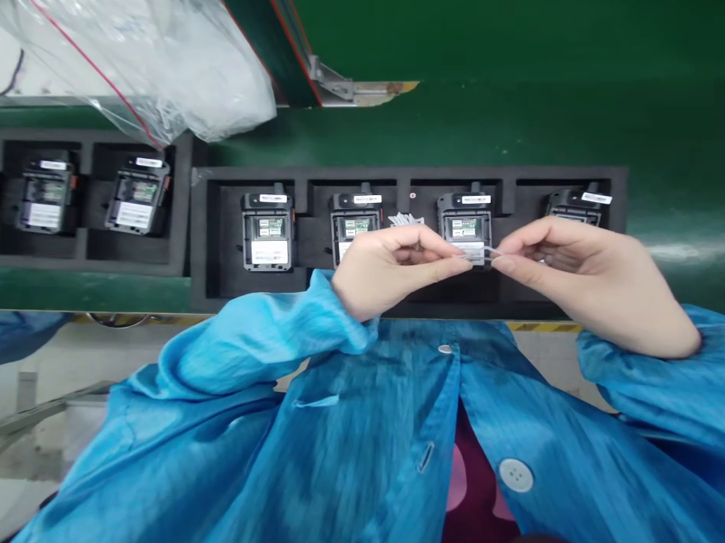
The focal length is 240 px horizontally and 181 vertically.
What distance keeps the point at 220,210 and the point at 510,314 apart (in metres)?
0.401

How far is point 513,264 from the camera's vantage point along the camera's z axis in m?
0.147

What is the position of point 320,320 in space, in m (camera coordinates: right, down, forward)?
(-0.027, 0.044, 0.167)

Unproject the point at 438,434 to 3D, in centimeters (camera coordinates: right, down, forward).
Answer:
(5.4, 15.2, 16.6)

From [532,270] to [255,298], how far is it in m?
0.208

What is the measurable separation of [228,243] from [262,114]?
0.194 metres

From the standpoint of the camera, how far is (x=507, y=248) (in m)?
0.154

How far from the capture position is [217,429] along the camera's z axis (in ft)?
0.577

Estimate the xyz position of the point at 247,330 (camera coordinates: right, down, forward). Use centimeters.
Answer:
(-8.5, 5.9, 19.5)

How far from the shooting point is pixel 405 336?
0.313 m

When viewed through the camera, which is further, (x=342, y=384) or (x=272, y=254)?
(x=272, y=254)

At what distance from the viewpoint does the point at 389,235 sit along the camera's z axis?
0.171 meters

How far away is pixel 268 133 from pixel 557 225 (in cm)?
37.9

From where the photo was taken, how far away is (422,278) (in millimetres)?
168

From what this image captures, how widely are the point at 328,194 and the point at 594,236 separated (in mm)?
268

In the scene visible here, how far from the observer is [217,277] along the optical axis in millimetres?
329

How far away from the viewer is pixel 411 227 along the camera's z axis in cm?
17.3

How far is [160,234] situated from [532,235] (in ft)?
1.321

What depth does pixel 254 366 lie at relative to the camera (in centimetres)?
20.8
